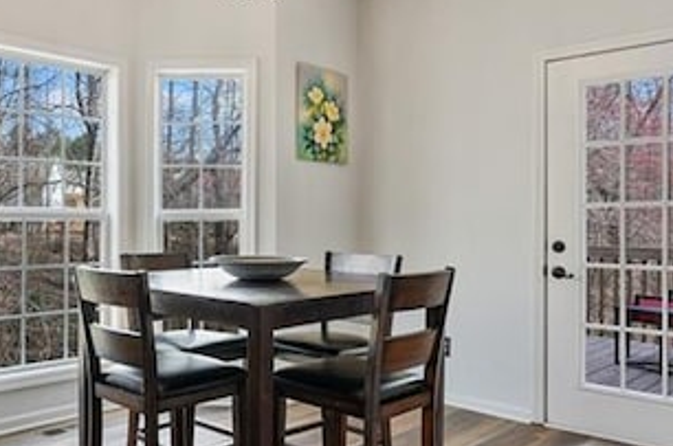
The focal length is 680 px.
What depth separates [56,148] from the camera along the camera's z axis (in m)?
3.51

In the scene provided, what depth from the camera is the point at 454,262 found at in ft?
14.1

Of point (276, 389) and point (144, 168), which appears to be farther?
point (144, 168)

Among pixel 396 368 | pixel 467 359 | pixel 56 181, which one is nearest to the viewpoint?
pixel 396 368

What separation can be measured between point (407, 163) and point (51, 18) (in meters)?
2.31

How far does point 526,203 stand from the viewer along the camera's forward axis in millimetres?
4009

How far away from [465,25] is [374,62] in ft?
2.07

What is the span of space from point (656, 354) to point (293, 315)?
2367mm

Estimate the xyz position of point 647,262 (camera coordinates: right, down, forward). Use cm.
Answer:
(146, 20, 368)

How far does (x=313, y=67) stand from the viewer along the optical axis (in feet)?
13.9

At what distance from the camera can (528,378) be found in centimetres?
400

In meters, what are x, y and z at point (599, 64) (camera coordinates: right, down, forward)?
(1.28, -0.80, 3.80)

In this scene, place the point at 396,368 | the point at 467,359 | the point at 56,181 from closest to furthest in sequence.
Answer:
the point at 396,368
the point at 56,181
the point at 467,359

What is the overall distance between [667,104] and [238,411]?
2618mm

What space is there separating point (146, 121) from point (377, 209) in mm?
1636

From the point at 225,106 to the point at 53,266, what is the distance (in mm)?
1384

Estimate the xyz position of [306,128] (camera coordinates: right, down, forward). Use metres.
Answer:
(-0.20, -0.57, 4.19)

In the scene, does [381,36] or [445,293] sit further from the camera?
[381,36]

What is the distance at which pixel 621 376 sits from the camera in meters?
3.74

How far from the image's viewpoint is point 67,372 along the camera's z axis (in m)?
3.48

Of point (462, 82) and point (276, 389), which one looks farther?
point (462, 82)

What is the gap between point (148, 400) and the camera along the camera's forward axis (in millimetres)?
1938

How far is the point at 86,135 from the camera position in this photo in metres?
3.66
